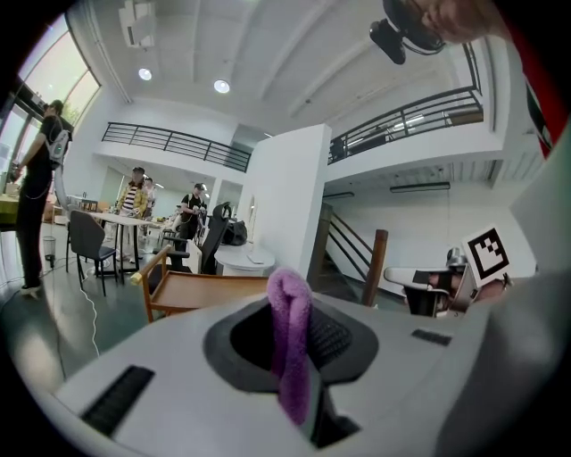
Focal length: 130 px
Operator: Give the depth of the spot at [230, 120] relative to the camera. (in meters) Leave out the unit.
Robot: 3.69
Operator: Camera-to-spot at [192, 121] range, in meters? Leave out the unit.
Robot: 3.02
Operator: What's the distance from my viewpoint to the spot at [296, 113], in meters? Leave out the unit.
Robot: 3.82
Operator: 0.5 meters — is the spot at [292, 245] closer than that to the camera?
Robot: no
Operator: Is the spot at [355, 223] further back in the scene than the spot at [370, 183]?
Robot: yes
Operator: Tell me the distance from the viewpoint to the spot at [332, 173]. (in meters) Leave out the unit.
Robot: 2.53
